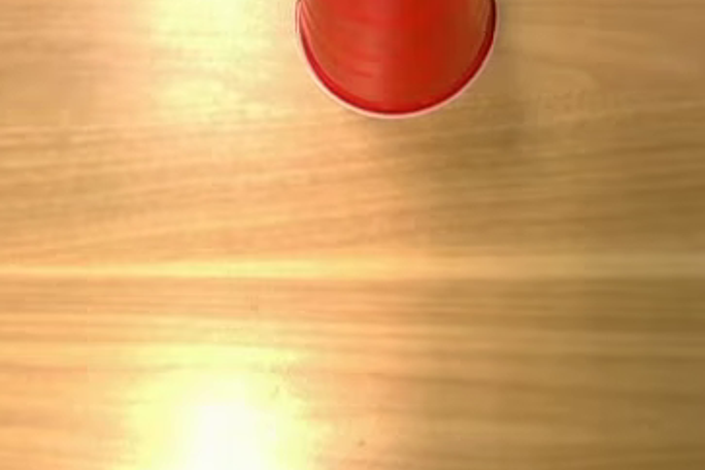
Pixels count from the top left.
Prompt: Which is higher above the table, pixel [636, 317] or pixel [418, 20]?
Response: pixel [418, 20]

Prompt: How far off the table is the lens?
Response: about 0.355 m

